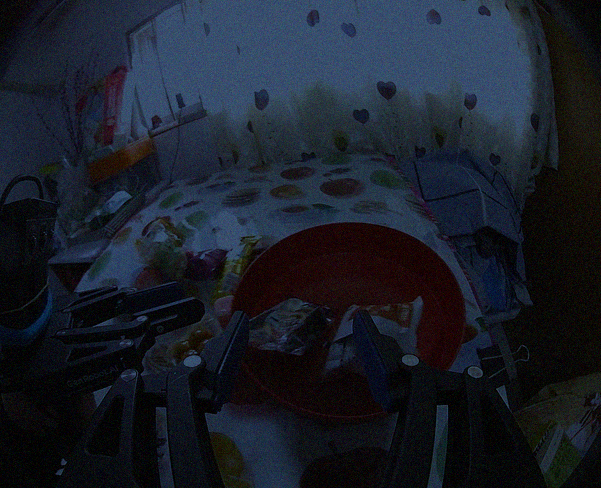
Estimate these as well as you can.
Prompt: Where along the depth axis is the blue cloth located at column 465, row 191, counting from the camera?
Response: 18.1 inches

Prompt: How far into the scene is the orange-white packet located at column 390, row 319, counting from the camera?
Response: 5.8 inches

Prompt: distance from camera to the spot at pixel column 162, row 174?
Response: 31.8 inches

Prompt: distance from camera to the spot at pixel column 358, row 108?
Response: 21.2 inches

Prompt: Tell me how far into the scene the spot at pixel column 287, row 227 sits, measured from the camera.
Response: 15.0 inches

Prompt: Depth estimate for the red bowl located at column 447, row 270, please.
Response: 7.7 inches

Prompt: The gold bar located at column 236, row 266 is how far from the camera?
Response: 11.6 inches

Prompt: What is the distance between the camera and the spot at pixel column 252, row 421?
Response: 6.5 inches

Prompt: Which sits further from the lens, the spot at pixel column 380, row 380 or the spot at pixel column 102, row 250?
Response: the spot at pixel column 102, row 250

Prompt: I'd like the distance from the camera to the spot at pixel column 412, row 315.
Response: 5.9 inches

